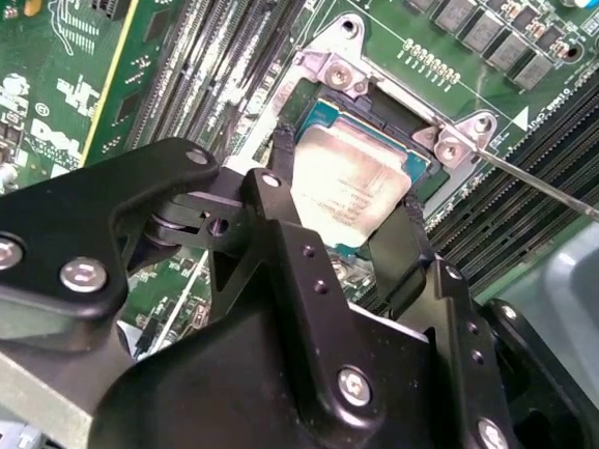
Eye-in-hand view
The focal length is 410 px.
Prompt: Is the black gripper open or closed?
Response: The gripper is partly open, with its fingertips on either side of the processor.

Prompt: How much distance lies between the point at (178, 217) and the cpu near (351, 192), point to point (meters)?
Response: 0.067 m

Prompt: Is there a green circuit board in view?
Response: Yes, there is

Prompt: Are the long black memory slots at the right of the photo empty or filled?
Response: Empty

